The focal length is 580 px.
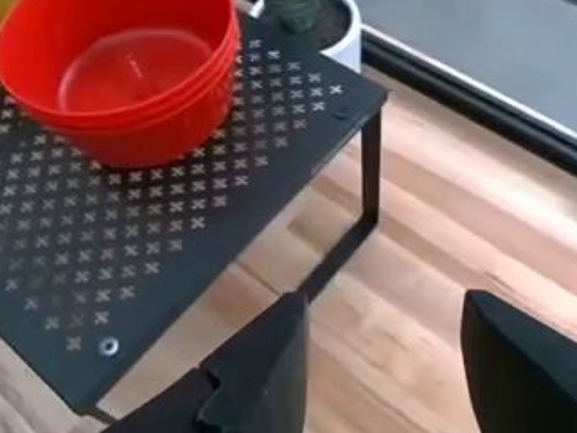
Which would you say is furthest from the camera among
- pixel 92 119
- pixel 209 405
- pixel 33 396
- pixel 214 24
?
pixel 33 396

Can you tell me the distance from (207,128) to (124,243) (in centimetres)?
7.3

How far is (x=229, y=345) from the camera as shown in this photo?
0.082 m

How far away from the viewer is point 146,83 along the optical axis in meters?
0.330

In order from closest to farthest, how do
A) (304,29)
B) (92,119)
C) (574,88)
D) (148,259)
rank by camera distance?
(92,119), (148,259), (304,29), (574,88)

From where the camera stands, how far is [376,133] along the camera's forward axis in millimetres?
370

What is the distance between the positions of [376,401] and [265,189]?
0.179 m

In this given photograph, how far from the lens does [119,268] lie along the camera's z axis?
0.294 meters

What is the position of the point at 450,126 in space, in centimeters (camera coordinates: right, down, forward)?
(14.2, -7.9, 50.3)

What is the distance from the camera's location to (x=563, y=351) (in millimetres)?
76

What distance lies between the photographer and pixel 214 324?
17.27 inches

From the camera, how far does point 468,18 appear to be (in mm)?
1852

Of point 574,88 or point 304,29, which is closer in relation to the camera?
point 304,29

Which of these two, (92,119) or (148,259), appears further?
(148,259)

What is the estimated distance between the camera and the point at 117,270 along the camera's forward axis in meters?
0.293

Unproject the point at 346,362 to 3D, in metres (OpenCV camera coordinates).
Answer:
(0.041, 0.103, 0.410)

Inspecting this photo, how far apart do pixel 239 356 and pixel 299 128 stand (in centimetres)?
25.8

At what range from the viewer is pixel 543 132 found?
47.6 cm

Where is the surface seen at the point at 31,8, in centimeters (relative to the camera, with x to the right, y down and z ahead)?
(-13.3, -10.8, 31.2)

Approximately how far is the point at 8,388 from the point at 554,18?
189.8 centimetres

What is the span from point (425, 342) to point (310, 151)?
17.7 centimetres

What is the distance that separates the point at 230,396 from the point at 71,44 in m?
0.312

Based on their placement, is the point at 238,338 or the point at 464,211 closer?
the point at 238,338
